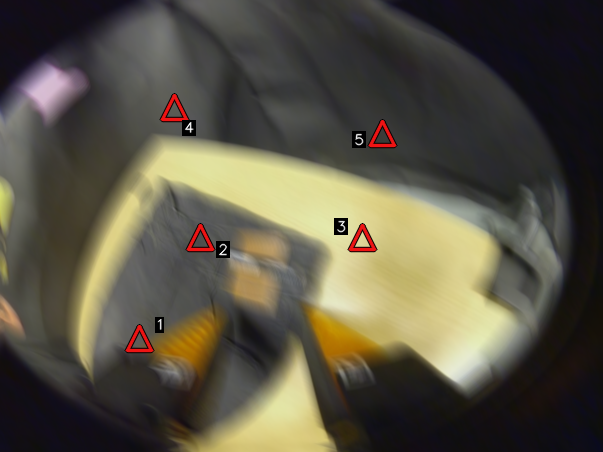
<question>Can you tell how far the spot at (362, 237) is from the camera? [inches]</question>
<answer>From the look of it, the spot at (362, 237) is 6.0 inches from the camera.</answer>
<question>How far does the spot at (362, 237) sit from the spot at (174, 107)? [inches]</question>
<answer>A string stretched from the spot at (174, 107) to the spot at (362, 237) would measure 23.8 inches.</answer>
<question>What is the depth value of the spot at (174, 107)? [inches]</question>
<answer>The camera is separated from the spot at (174, 107) by 15.4 inches.</answer>
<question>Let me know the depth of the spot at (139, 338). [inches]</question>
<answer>The distance between the lens and the spot at (139, 338) is 6.3 inches.</answer>
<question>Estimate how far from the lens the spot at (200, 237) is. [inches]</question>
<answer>Looking through the camera, the spot at (200, 237) is about 7.3 inches away.</answer>
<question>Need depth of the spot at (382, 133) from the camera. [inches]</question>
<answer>The distance from the camera to the spot at (382, 133) comes out to 27.4 inches.</answer>
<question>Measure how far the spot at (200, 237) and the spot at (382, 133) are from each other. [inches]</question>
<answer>The real-world distance between the spot at (200, 237) and the spot at (382, 133) is approximately 31.7 inches.</answer>
